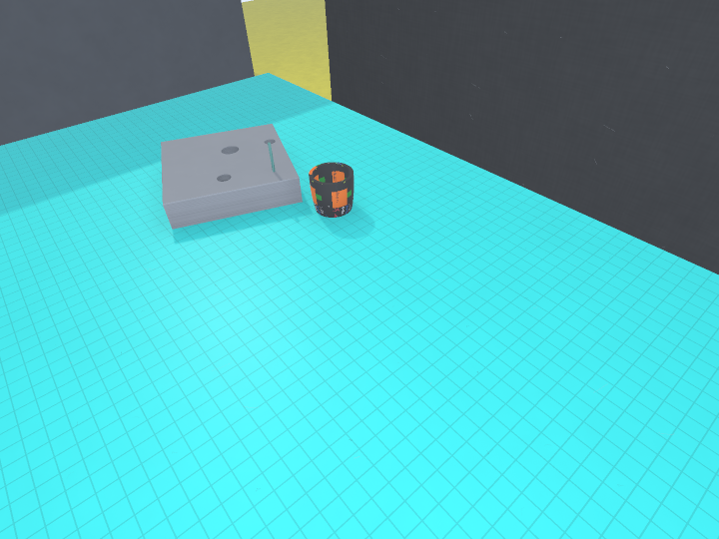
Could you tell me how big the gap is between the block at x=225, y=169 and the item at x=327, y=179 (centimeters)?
Approximately 1.9 centimeters.
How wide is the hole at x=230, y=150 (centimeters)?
Approximately 2.7 centimeters.
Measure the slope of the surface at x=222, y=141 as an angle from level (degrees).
Approximately 0 deg.
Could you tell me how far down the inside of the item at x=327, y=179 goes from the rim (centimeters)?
Approximately 5.2 centimeters.
